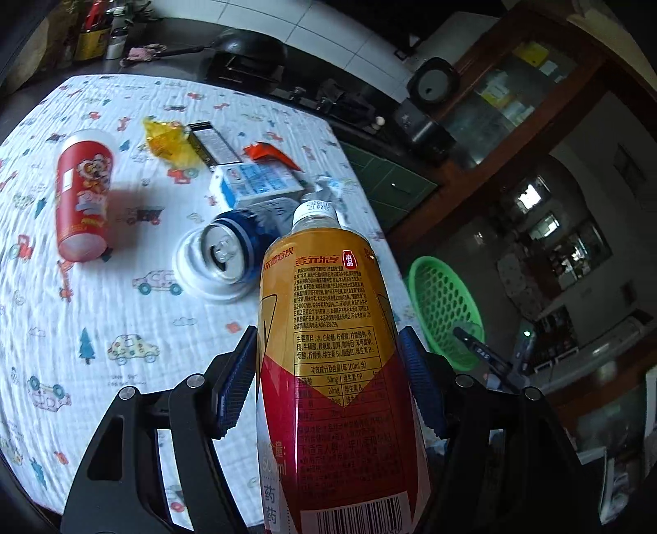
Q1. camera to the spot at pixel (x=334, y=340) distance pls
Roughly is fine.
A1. 9 cm from the camera.

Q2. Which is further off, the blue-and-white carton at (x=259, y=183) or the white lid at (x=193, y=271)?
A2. The blue-and-white carton is more distant.

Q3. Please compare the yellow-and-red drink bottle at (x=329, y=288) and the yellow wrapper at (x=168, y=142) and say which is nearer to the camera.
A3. Closer: the yellow-and-red drink bottle

